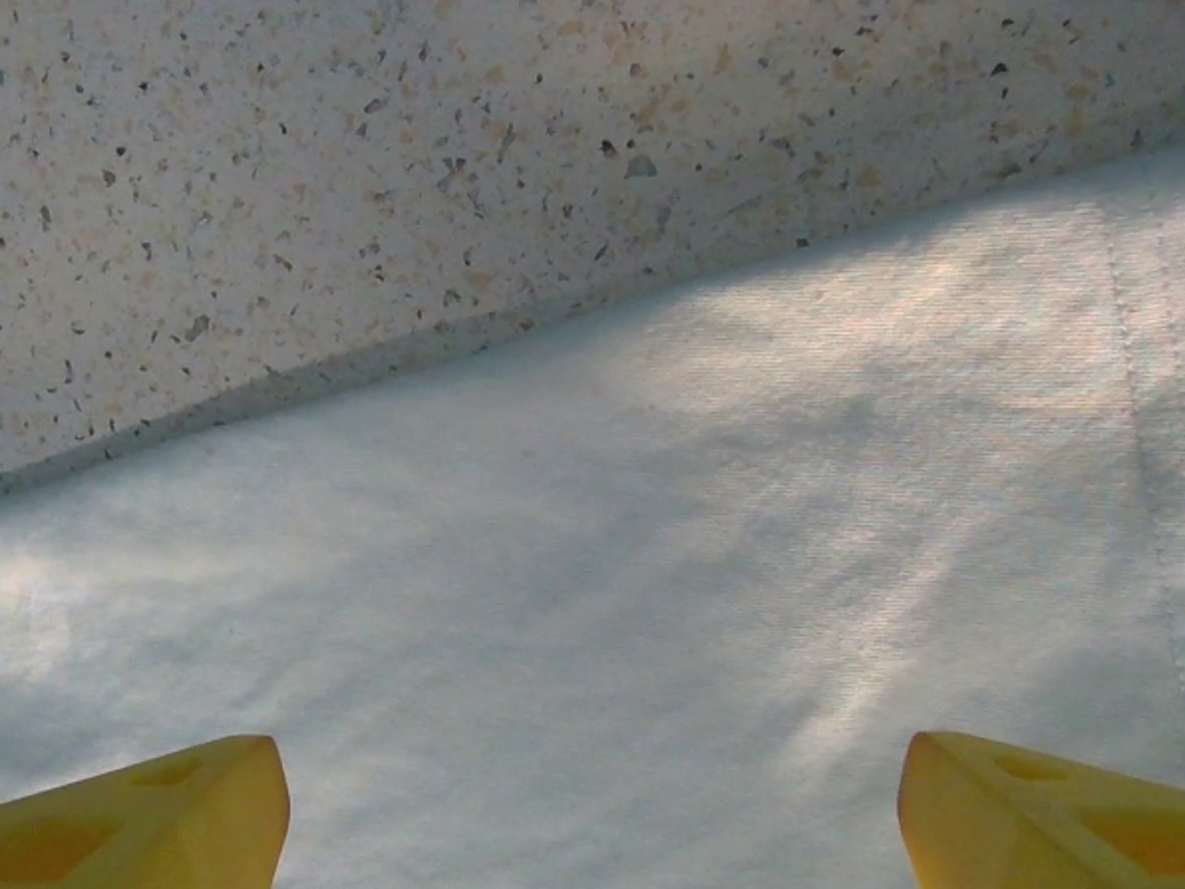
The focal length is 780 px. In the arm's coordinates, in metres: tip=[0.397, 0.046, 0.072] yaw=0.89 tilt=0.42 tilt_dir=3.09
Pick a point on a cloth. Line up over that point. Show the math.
Cloth: pixel (591, 611)
Going straight down, the gripper lands at: (668, 629)
Gap right in the image ≈ -0.015 m
Gap up in the image ≈ 0.003 m
Image right, in the arm's axes = (cos(yaw), sin(yaw)) = (cos(0.89), sin(0.89)) = (0.629, 0.777)
Image up, in the arm's axes = (-sin(yaw), cos(yaw)) = (-0.777, 0.629)
Move = gap right * image right + gap up * image up = -0.015 * (0.629, 0.777) + 0.003 * (-0.777, 0.629) = (-0.012, -0.010) m
Goal = tip + move = (0.397, 0.046) + (-0.012, -0.010) = (0.385, 0.036) m
Length of the move = sqrt((-0.012)^2 + (-0.010)^2) = 0.016 m
Lined up before moving (within 0.02 m)? 0.016 < 0.02, so yes
